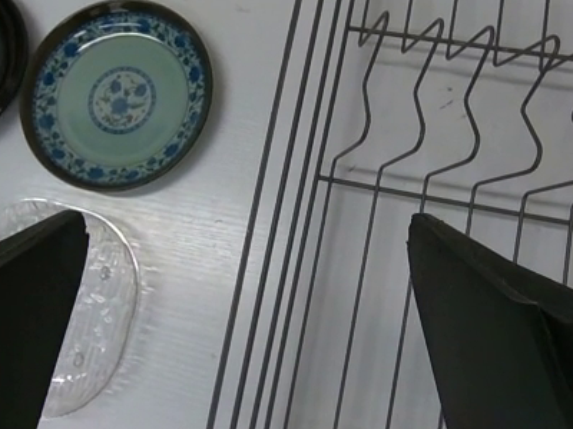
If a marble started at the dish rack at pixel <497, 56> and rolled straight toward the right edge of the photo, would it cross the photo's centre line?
no

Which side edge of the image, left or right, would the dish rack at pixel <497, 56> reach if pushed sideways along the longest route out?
left

